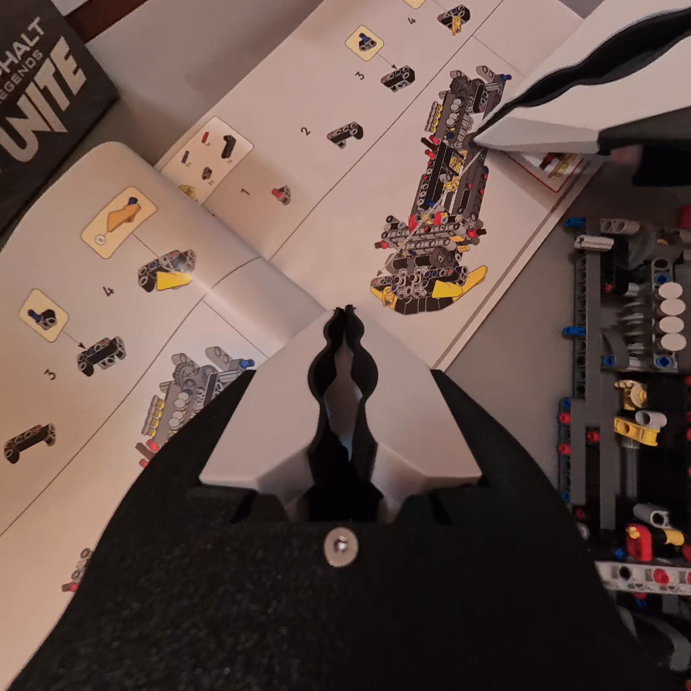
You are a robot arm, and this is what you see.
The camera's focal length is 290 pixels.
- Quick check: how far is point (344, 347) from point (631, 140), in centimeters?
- 14.6cm
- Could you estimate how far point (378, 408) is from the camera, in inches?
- 3.2in
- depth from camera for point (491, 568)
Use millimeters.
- 47mm
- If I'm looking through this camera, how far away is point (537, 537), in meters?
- 0.055m
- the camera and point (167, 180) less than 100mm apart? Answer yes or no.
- no
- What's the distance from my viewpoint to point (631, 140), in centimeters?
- 11.6cm
